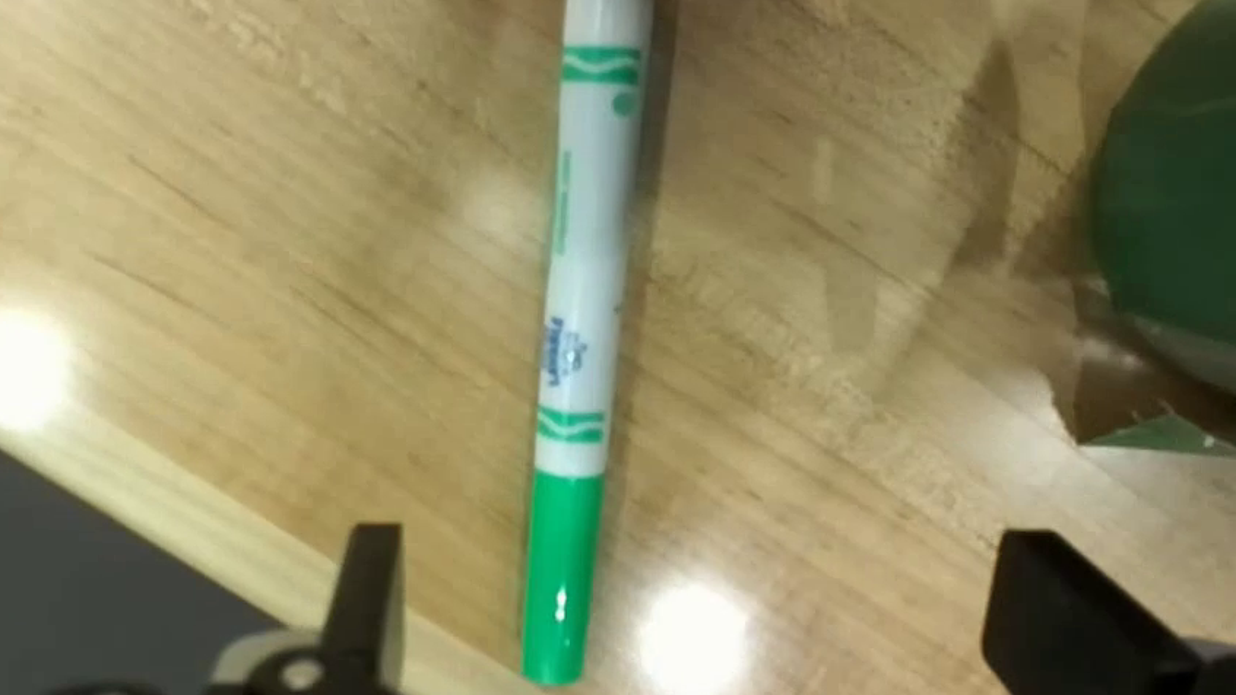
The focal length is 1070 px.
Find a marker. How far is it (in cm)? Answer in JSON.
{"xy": [585, 332], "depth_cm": 20.2}
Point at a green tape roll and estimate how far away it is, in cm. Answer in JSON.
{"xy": [1185, 202], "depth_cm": 16.9}
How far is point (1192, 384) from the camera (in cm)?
20.8
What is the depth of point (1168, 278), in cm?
18.0
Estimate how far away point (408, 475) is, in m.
0.230
